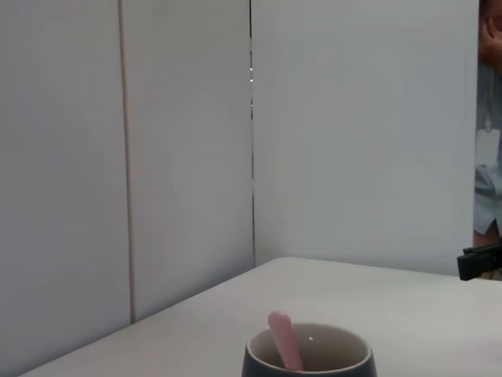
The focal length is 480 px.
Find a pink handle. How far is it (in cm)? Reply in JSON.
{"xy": [279, 321], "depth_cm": 32.1}
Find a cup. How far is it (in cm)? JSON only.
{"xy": [332, 351], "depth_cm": 33.2}
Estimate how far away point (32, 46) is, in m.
0.494
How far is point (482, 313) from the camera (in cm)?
61.8
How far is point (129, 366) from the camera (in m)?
0.489
